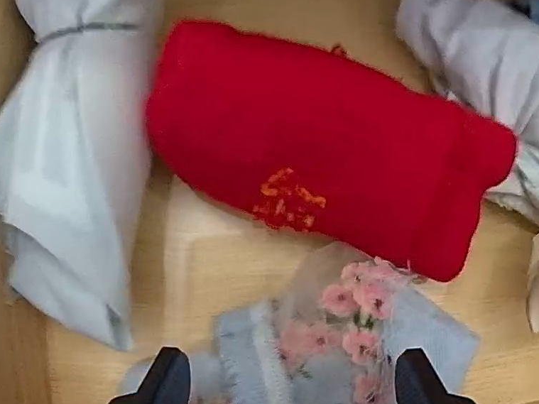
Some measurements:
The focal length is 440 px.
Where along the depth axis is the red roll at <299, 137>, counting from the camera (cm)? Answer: Roughly 12.9 cm
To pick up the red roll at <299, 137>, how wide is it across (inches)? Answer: Roughly 2.4 in
